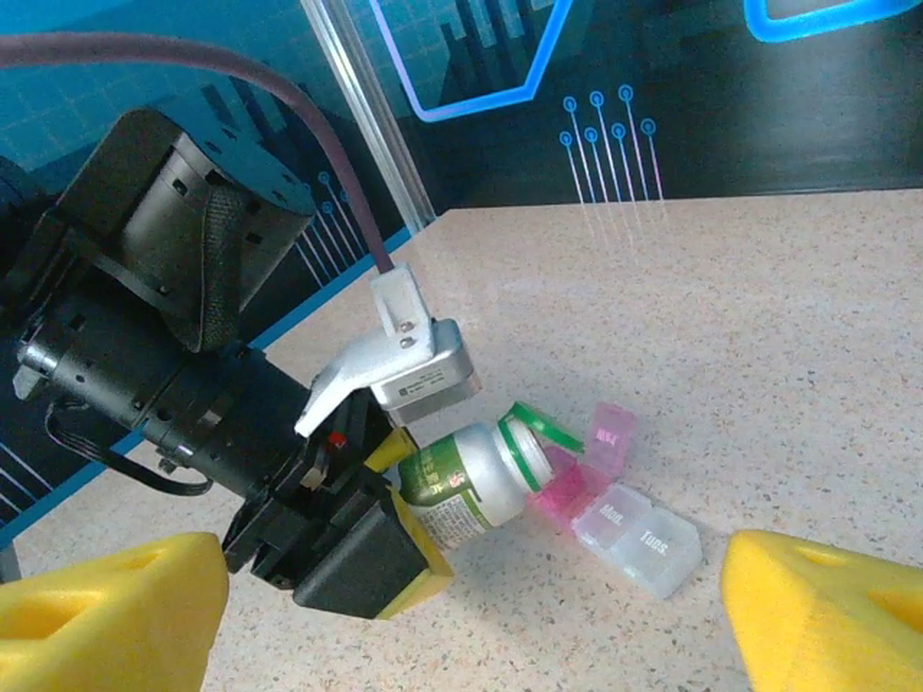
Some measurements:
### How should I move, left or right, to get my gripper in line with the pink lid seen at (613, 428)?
right

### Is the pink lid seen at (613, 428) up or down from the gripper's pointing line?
down

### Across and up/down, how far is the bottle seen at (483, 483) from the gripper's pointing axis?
right by 0.7 cm, down by 9.4 cm

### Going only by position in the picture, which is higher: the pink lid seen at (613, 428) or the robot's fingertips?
the pink lid seen at (613, 428)

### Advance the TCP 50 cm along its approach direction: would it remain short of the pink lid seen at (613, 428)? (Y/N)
N

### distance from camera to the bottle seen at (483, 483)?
25.5 cm

